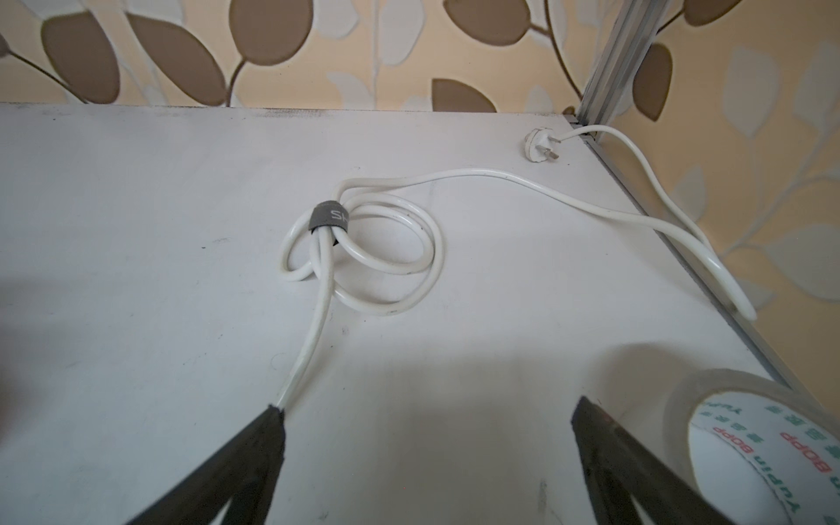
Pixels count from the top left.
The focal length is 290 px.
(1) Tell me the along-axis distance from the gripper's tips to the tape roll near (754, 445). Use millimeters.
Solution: 31 millimeters more.
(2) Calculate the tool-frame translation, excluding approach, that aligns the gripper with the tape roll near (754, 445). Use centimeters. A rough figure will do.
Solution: The gripper should go 16 centimeters right and 6 centimeters down.
